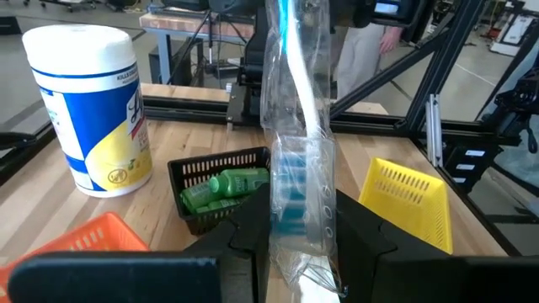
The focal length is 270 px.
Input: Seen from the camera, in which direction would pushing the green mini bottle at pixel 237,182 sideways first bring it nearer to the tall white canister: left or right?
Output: Left.
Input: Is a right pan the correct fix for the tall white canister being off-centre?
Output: No.
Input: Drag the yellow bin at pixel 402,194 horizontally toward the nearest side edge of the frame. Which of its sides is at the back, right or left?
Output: Left.
